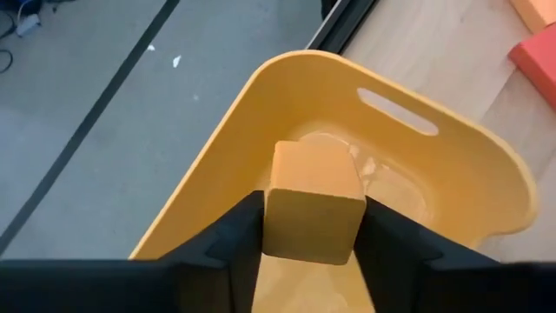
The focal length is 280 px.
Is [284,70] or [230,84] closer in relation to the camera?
[284,70]

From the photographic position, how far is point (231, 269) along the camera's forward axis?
61 millimetres

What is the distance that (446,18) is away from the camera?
21.1 cm

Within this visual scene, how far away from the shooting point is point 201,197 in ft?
0.536

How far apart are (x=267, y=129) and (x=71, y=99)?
5.322 ft

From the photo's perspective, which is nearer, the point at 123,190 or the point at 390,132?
the point at 390,132

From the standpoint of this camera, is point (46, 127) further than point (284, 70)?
Yes

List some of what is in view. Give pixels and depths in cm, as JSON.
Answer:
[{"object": "yellow bin", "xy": [486, 188], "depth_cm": 13.7}, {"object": "tan block", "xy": [314, 204], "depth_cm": 8.2}]

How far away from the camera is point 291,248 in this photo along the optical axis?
91 millimetres

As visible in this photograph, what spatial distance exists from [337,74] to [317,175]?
0.080 m

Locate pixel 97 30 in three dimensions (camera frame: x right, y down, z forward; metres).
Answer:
(-0.945, -0.663, 1.443)

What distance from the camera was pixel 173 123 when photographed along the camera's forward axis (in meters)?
1.238

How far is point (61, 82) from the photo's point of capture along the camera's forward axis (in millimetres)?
1435

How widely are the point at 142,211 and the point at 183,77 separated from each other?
0.616 m

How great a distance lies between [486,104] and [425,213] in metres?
0.088

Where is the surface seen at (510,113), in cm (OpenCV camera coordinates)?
(15.7, -3.1, 18.9)

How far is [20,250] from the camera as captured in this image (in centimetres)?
131.1

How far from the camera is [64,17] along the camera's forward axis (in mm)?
1516
